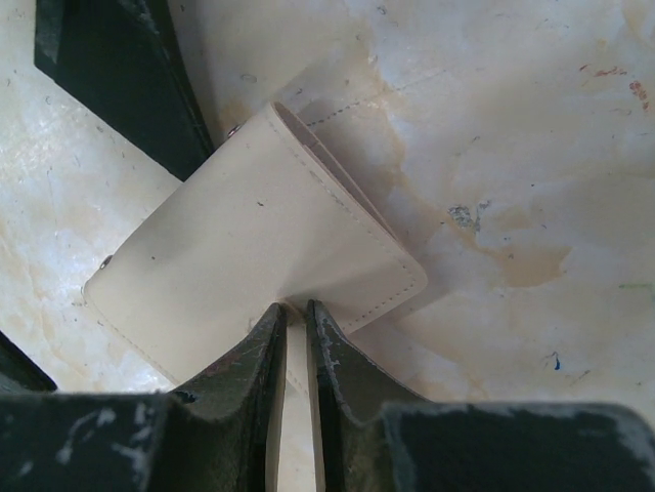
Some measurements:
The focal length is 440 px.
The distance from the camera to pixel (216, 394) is 73 mm.
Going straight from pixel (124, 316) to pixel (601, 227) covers 160 mm.
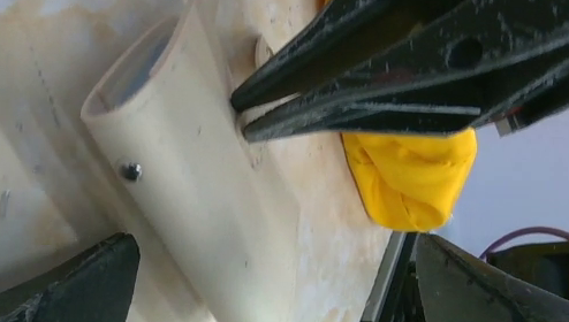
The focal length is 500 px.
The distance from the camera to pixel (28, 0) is 126 mm.
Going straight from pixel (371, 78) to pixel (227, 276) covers 72 mm.
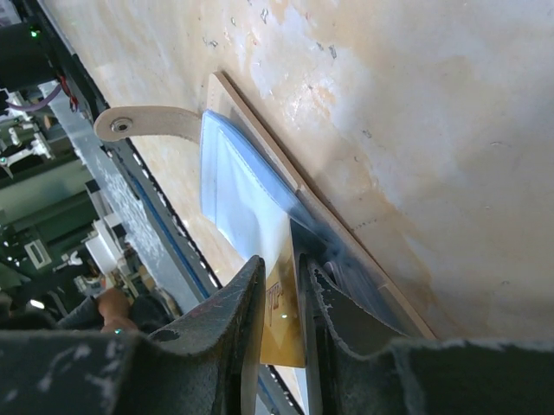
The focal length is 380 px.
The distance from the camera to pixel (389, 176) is 97 mm.
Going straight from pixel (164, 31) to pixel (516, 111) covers 156 mm.
